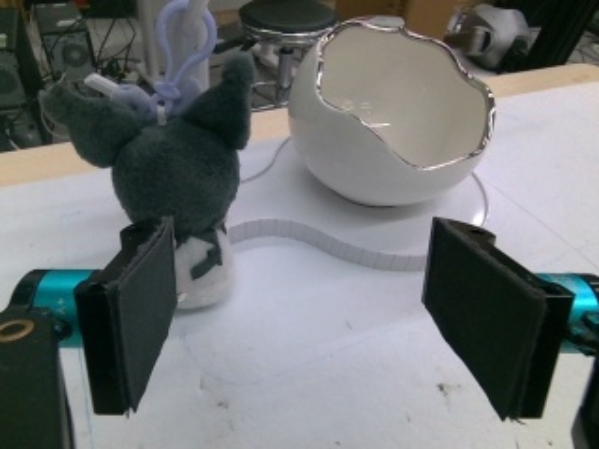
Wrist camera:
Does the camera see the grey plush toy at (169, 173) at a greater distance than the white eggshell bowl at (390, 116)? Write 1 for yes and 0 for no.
0
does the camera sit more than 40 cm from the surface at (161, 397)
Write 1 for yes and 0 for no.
0
